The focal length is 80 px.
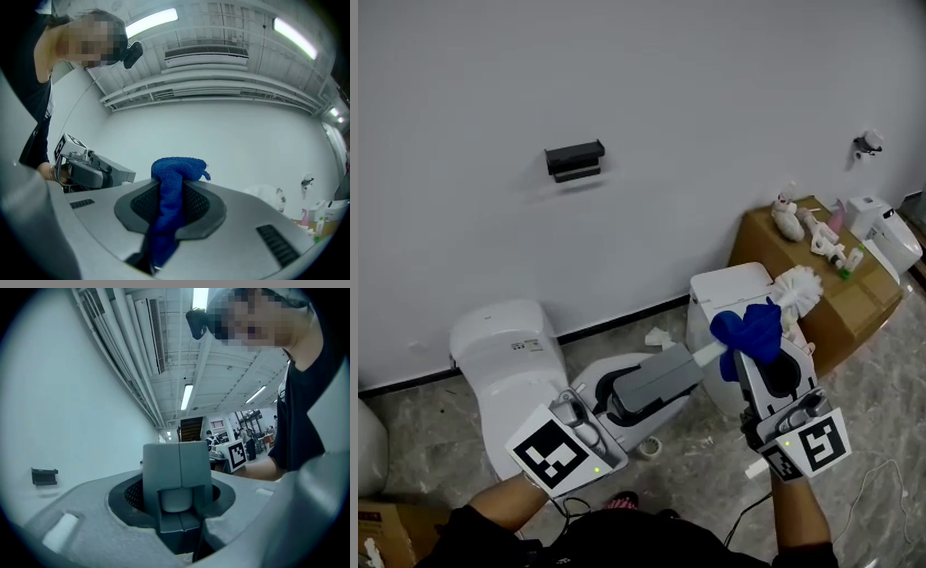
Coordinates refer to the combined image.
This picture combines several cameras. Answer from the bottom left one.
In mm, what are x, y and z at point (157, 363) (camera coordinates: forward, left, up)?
(1229, 267, 1114)

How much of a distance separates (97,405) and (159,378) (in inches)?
60.29

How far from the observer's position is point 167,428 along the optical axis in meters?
4.059

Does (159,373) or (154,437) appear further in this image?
(154,437)

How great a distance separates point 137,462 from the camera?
1555mm

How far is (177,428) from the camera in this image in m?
4.050

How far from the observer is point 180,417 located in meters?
3.837

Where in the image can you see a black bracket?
(43,476)

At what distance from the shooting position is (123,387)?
1.421 metres

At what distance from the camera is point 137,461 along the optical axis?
1.536 metres

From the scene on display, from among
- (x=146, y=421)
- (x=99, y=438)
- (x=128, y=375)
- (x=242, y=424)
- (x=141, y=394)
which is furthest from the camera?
(x=242, y=424)

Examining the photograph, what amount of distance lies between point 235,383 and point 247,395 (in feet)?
4.710

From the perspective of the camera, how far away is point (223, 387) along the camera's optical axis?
8.044ft

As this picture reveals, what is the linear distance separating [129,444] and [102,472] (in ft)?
2.511

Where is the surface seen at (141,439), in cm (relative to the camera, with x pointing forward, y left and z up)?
(204.1, 81.5, -32.1)

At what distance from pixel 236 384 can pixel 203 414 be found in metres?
1.940

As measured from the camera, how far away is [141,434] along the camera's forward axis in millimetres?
2105

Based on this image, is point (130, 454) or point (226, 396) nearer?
point (130, 454)
